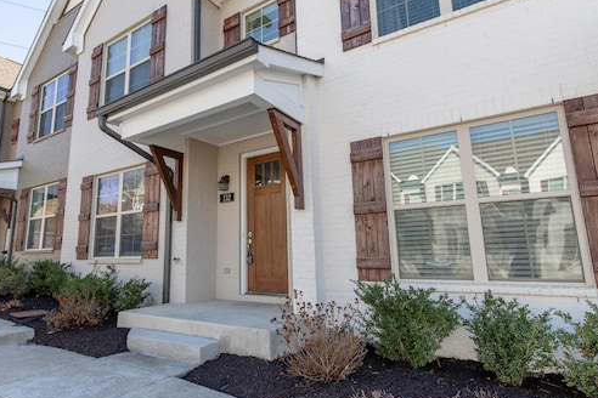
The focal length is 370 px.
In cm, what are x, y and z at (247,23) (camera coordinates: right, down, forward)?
(-95, -319, 657)

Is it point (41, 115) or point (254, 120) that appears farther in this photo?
point (41, 115)

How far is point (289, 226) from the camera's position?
196 inches

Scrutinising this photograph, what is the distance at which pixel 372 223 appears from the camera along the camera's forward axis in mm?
4330

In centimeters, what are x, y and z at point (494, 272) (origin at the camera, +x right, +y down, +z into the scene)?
(190, 72, 385)

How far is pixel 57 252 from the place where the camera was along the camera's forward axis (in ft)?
25.7

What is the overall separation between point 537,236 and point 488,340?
1159 mm

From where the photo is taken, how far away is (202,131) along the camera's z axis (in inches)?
221

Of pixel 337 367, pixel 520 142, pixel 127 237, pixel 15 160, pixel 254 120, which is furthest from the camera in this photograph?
pixel 15 160

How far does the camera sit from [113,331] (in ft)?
15.8

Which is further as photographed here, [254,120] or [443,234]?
[254,120]

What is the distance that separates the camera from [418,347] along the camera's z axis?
3.42m

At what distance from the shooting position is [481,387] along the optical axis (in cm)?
312

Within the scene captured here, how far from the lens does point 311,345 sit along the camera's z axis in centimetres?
337

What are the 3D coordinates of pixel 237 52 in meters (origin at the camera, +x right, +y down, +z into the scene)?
(-0.65, -1.54, 3.80)

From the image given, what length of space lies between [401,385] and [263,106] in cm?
306

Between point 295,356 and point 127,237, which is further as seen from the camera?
point 127,237

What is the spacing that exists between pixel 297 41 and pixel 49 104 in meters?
7.75

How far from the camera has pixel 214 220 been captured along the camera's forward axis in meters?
6.24

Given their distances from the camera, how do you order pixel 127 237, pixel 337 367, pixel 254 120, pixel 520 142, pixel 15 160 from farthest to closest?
pixel 15 160 > pixel 127 237 > pixel 254 120 > pixel 520 142 > pixel 337 367

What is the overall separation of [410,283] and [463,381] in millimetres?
1083

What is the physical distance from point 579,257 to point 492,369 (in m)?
1.31

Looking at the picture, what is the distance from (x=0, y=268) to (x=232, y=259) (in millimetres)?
5748
